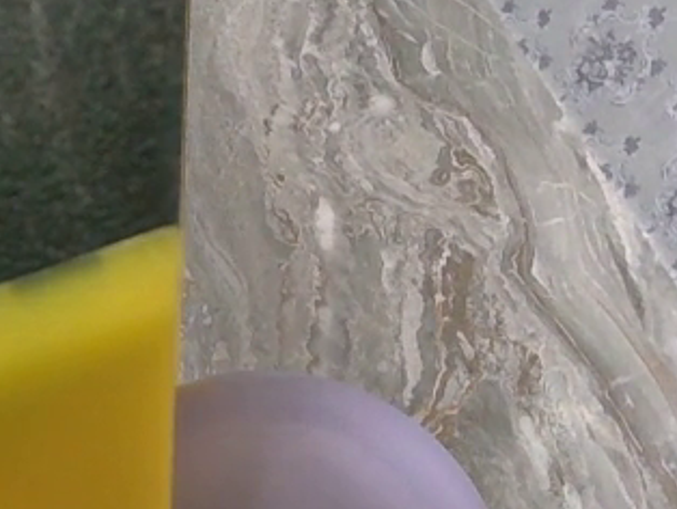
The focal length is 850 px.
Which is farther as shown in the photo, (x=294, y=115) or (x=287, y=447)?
(x=294, y=115)

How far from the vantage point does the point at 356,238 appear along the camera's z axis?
0.449 meters

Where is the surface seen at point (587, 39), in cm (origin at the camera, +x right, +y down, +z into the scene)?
(17.5, -15.2, 61.8)

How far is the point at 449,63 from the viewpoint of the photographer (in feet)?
1.891

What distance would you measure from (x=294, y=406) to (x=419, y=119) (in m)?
0.454

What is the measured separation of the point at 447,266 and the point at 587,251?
122mm

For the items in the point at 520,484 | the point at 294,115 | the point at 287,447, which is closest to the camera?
the point at 287,447

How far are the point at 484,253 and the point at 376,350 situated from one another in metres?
0.112

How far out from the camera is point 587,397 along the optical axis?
478 mm

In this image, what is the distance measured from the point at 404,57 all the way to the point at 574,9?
5.92 inches

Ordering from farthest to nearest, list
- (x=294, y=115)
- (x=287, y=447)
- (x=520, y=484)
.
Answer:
1. (x=294, y=115)
2. (x=520, y=484)
3. (x=287, y=447)

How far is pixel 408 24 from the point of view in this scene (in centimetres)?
57.3

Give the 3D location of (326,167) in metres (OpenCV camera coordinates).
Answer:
(-0.007, -0.048, 0.464)

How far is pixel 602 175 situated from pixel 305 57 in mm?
233

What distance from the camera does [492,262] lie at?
19.49 inches

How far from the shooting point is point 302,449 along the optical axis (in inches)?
3.28

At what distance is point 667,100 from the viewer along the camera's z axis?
23.03 inches

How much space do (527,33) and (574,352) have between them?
0.273m

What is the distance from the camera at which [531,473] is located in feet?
1.409

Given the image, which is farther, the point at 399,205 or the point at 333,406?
the point at 399,205

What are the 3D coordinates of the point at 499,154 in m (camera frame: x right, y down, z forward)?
(0.101, -0.064, 0.552)

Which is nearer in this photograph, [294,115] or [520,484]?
[520,484]

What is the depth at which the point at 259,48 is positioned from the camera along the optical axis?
19.08 inches
